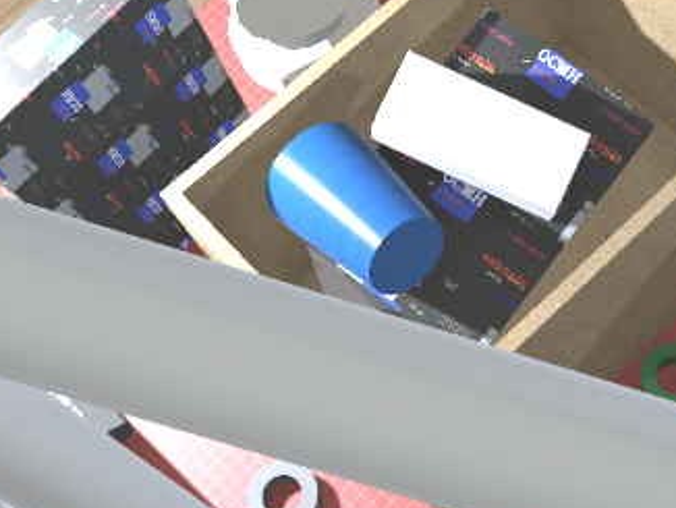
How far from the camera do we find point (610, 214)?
1.030 m

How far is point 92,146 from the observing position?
3.090ft

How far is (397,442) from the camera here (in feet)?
1.138

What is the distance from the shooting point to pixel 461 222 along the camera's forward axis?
0.902m

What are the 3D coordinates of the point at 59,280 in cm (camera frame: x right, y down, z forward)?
(-7.6, 0.7, 34.8)

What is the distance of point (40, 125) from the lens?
2.917 ft

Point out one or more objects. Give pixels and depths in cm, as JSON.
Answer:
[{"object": "box", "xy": [98, 96], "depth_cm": 91.5}, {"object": "cup", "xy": [353, 208], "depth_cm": 84.1}, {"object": "block", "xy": [480, 135], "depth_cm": 86.5}]

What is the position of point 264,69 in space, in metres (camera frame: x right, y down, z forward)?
(-0.066, -0.167, 1.133)

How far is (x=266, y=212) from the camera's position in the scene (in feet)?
3.156

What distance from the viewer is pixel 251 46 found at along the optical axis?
1.146m

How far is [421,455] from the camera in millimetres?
348
